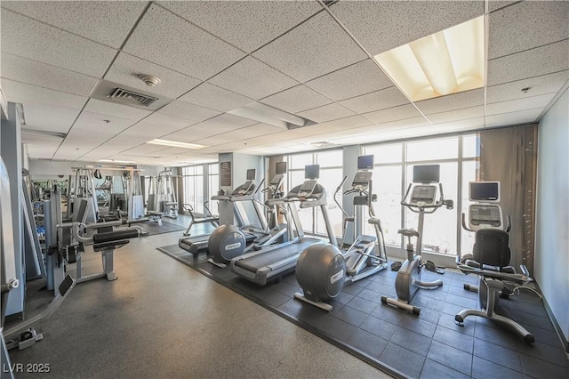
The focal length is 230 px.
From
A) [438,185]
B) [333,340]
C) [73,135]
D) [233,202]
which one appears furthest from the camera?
[233,202]

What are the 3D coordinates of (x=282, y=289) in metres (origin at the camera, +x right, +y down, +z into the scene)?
(-0.03, 1.51, 3.54)

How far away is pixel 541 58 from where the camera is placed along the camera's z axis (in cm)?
178

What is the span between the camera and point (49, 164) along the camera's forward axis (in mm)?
9500

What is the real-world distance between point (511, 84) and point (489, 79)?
321 millimetres

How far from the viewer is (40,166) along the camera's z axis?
9.30 m

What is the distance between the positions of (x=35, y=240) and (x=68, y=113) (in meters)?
2.18

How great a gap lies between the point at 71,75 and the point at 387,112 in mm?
3474

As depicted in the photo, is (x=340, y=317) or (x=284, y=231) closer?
(x=340, y=317)

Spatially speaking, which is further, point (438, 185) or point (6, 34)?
point (438, 185)

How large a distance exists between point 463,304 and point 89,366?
4.18 m

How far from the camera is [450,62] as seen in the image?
88.4 inches

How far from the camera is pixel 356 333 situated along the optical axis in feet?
8.14

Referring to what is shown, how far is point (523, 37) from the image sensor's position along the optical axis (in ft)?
5.06

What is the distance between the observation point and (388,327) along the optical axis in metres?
2.58

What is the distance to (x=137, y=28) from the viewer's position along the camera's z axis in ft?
4.78

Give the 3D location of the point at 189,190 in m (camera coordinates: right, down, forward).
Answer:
(-4.83, 0.07, 11.98)

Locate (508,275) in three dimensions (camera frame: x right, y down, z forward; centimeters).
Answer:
(222, 85, 232)

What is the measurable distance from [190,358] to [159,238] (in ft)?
17.3

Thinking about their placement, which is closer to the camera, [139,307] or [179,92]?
[179,92]

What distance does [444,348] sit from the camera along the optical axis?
226cm

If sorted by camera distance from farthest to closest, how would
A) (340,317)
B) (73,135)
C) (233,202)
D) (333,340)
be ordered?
(233,202) → (73,135) → (340,317) → (333,340)

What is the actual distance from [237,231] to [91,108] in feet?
9.95
